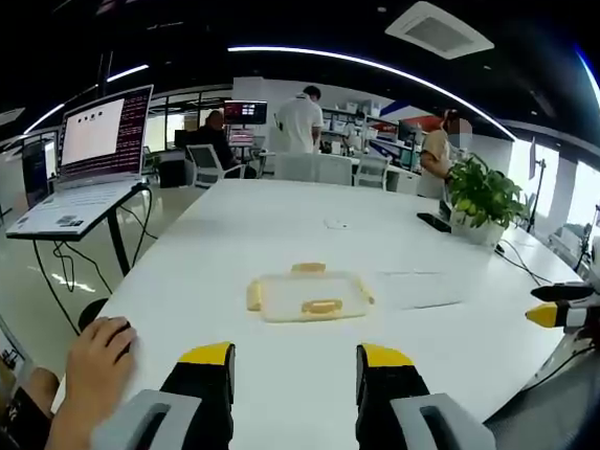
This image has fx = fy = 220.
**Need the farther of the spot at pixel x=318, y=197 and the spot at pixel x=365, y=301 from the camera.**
spot at pixel x=318, y=197

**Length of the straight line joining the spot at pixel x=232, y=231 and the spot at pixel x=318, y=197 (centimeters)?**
46.7

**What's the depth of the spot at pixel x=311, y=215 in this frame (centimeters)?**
71.0

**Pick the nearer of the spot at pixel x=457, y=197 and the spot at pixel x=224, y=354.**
spot at pixel x=224, y=354

